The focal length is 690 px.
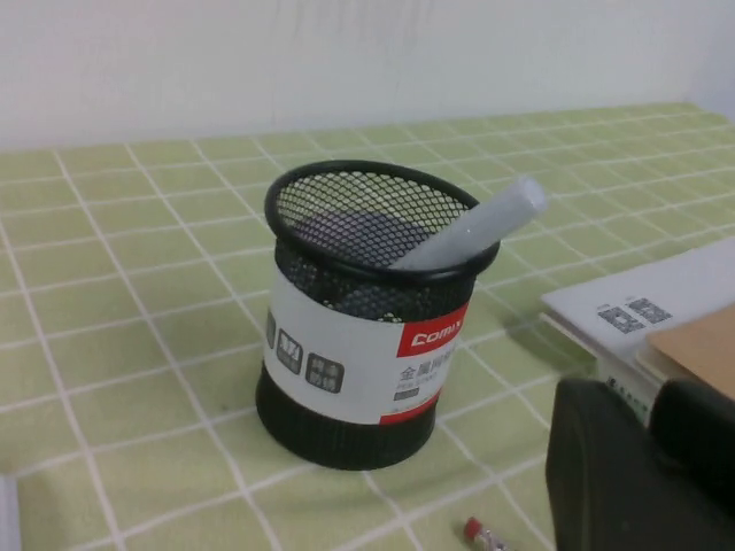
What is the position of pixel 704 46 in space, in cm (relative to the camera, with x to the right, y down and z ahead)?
(37.3, -25.9, 76.1)

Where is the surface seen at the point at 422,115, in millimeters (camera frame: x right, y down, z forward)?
(56, -153, 627)

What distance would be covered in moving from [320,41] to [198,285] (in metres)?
0.254

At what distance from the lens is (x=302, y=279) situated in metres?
0.251

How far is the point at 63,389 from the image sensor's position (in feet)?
0.996

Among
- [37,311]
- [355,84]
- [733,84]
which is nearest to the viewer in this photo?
[37,311]

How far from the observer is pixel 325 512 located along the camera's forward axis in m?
0.270

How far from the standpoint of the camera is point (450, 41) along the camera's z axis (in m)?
0.597

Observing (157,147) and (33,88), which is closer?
(33,88)

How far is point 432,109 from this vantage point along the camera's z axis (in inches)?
24.76

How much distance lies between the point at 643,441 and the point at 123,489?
0.224 meters

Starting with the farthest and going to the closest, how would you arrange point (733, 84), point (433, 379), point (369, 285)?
point (733, 84), point (433, 379), point (369, 285)

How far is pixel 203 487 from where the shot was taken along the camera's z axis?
27.2 cm

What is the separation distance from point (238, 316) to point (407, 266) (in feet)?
0.437

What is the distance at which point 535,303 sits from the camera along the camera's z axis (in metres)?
0.412

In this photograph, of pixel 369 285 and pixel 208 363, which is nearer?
pixel 369 285

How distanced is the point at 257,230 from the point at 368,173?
0.499 feet

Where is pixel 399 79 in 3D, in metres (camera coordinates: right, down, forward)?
(0.033, -0.175, 0.594)

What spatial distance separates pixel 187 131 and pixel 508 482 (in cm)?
36.1

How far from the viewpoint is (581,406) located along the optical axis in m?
0.101

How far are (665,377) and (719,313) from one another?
0.240 feet

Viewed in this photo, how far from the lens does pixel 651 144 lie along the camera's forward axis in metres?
0.668
